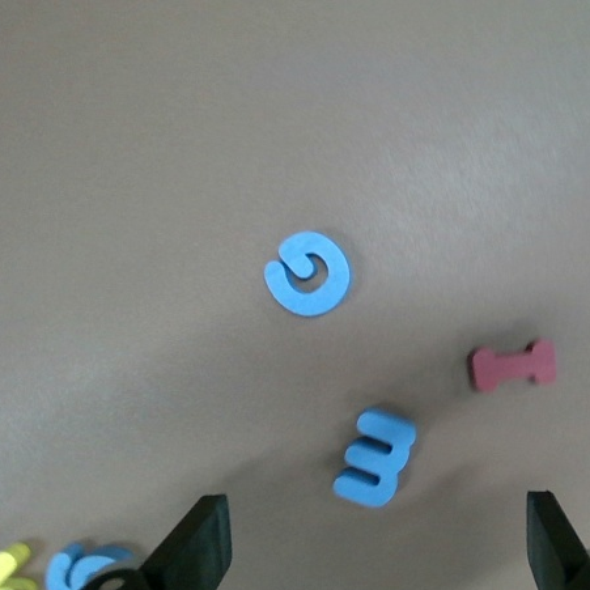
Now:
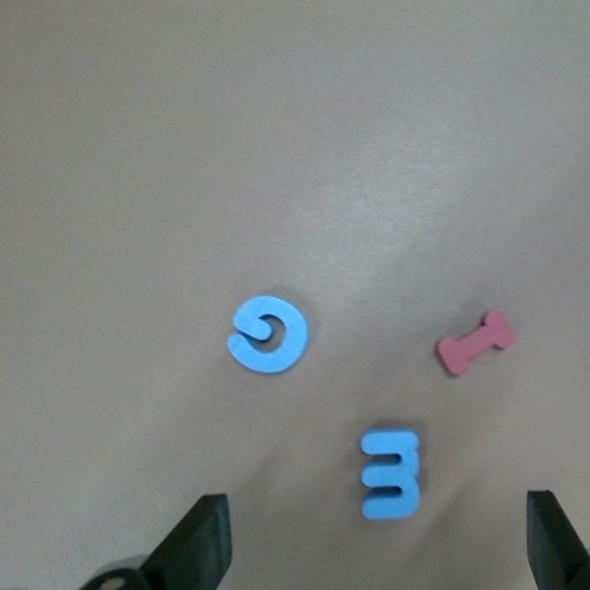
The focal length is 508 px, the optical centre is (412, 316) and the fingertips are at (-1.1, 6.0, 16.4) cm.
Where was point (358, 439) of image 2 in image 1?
[357, 413]
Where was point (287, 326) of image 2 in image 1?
[330, 273]
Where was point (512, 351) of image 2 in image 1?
[547, 388]
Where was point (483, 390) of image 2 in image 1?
[501, 416]
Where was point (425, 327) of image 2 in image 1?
[468, 330]
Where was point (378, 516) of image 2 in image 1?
[347, 495]
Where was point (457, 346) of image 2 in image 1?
[492, 361]
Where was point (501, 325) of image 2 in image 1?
[547, 358]
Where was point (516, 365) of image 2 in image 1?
[547, 404]
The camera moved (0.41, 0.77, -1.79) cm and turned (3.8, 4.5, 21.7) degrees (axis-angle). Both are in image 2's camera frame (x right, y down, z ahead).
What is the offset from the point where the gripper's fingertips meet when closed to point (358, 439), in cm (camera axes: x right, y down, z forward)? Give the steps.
In image 1: (357, 413)
Lens distortion: small
Without the rotation = (357, 413) rotated by (-3.8, -4.5, -21.7) degrees = (363, 470)
Parallax in y = 470 − 439 = 31 px
Pixels from centre = 470 − 316 = 154 px
Depth = (focal length × move down − pixels from centre × move ahead) / parallax = (508 × 0.77 − 154 × (-1.79)) / 31 = (391.16 − (-275.66)) / 31 = 666.82 / 31 = 21.5 cm
Right of the camera = (x − centre x) × depth / focal length = (358 − 412) × 21.5 / 508 = -2.3 cm
Down from the camera = (y − centre y) × depth / focal length = (439 − 316) × 21.5 / 508 = 5.2 cm
From the fingertips = (right, down, depth) − fingertips = (-2.3, 5.2, 21.5) − (-1.1, 6.0, 16.4) = (-1.2, -0.8, 5.1) cm
Between the fingers? no
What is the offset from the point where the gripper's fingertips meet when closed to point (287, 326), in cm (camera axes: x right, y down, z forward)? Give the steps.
In image 1: (330, 273)
Lens distortion: small
Without the rotation = (330, 273) rotated by (-3.8, -4.5, -21.7) degrees = (286, 347)
Parallax in y = 347 − 326 = 21 px
Pixels from centre = 347 − 316 = 31 px
Depth = (focal length × move down − pixels from centre × move ahead) / parallax = (508 × 0.77 − 31 × (-1.79)) / 21 = (391.16 − (-55.49)) / 21 = 446.65 / 21 = 21.3 cm
Right of the camera = (x − centre x) × depth / focal length = (287 − 412) × 21.3 / 508 = -5.2 cm
Down from the camera = (y − centre y) × depth / focal length = (326 − 316) × 21.3 / 508 = 0.4 cm
From the fingertips = (right, down, depth) − fingertips = (-5.2, 0.4, 21.3) − (-1.1, 6.0, 16.4) = (-4.1, -5.6, 4.9) cm
Between the fingers? no
